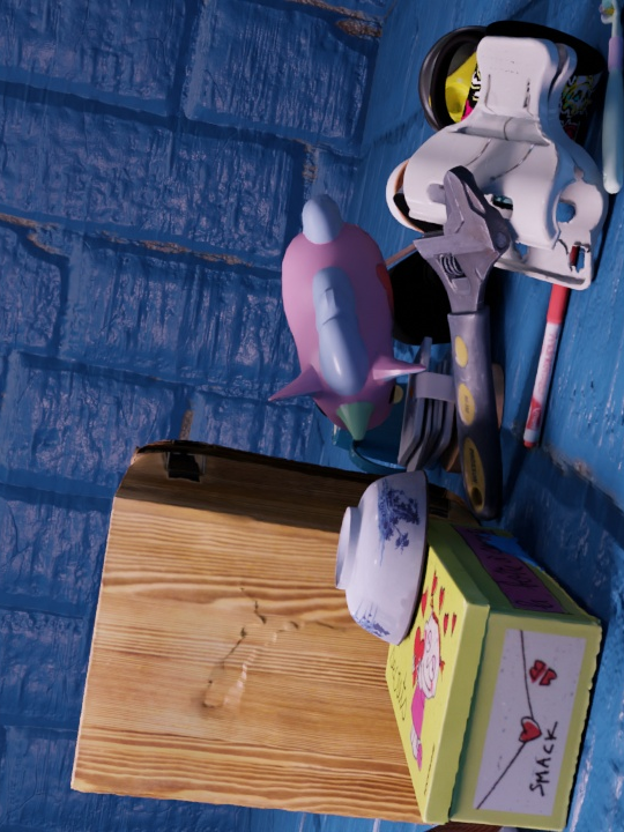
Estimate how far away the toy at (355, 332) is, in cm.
86.6
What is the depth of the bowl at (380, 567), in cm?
68.7
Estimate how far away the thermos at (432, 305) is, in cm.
94.6
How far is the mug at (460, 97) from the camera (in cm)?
73.1
